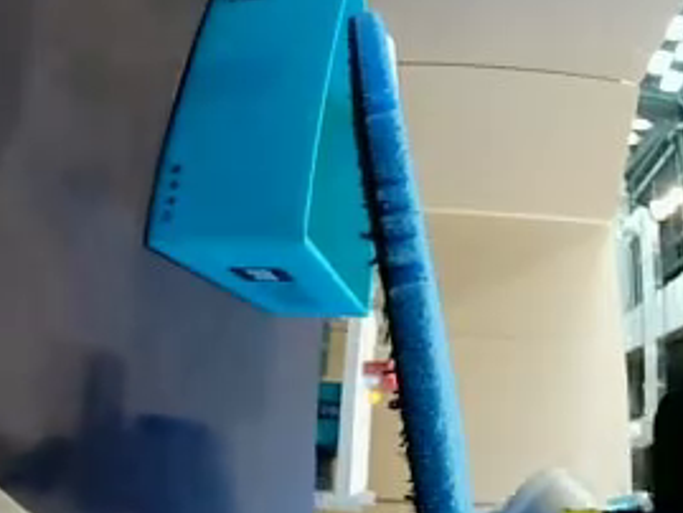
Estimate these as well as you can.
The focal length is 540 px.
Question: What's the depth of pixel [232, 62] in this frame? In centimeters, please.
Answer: around 46.0 centimeters

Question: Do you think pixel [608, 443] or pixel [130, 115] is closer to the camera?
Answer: pixel [130, 115]

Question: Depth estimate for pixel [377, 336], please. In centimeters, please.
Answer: around 214.5 centimeters

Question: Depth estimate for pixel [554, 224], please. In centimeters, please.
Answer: around 266.5 centimeters

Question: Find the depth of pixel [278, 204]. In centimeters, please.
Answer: around 40.8 centimeters

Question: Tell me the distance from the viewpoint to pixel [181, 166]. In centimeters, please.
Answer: around 43.9 centimeters

